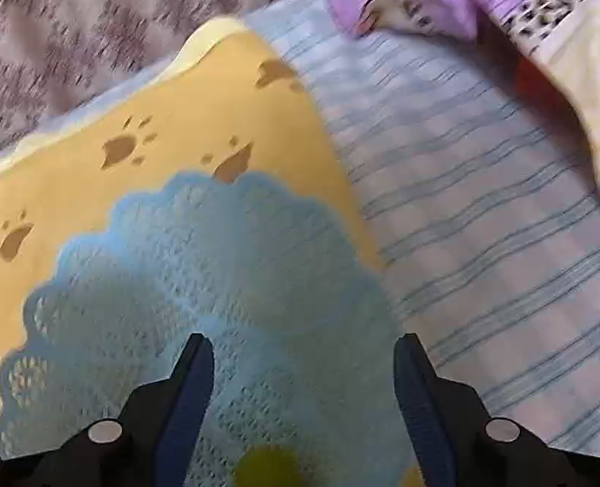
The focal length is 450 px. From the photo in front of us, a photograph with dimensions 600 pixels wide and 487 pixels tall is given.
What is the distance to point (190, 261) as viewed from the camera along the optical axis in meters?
0.233

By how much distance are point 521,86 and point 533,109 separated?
0.122 feet

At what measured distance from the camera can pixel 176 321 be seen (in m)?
0.238

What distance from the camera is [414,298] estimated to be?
22.5cm

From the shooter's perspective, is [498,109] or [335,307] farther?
[498,109]

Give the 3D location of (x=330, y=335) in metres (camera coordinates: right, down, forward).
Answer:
(0.014, 0.042, 0.202)

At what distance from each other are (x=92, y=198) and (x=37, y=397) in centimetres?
20.2

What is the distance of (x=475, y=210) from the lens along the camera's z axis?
0.821 feet

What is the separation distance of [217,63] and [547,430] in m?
0.398

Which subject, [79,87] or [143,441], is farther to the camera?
[79,87]

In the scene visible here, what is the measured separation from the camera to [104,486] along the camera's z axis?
6.4cm

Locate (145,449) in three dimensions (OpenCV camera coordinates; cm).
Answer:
(-2.9, 3.9, 7.5)

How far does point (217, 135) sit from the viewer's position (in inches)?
14.01

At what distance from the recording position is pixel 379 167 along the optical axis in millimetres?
295

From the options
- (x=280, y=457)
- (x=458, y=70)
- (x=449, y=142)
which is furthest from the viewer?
(x=458, y=70)

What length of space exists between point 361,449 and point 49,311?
17.6 cm

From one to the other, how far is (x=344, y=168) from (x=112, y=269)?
6.34 inches

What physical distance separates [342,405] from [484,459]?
120 millimetres

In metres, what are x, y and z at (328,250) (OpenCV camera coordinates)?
(0.013, 0.003, 0.208)

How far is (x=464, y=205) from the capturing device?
0.256 m

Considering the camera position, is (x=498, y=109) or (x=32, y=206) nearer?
(x=498, y=109)

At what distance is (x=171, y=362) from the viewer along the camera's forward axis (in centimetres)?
23.5

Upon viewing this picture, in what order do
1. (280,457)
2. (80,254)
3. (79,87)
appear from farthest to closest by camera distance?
(79,87) → (80,254) → (280,457)
